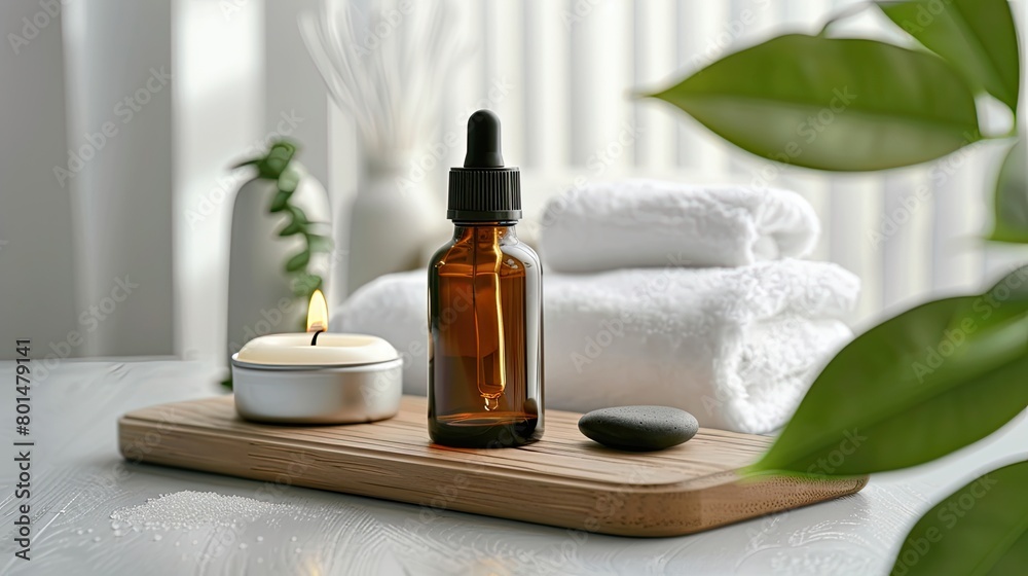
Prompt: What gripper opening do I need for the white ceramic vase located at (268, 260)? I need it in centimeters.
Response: 3.9 cm

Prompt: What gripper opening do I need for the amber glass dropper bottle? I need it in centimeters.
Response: 3.4 cm

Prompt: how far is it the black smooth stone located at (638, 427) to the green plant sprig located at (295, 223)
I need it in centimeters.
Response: 20.4 cm

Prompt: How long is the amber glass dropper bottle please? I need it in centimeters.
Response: 10.2 cm

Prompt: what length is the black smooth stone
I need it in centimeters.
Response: 3.6 cm

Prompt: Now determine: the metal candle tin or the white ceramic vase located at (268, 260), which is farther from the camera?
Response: The white ceramic vase

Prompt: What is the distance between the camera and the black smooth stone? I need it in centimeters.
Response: 45.7 cm

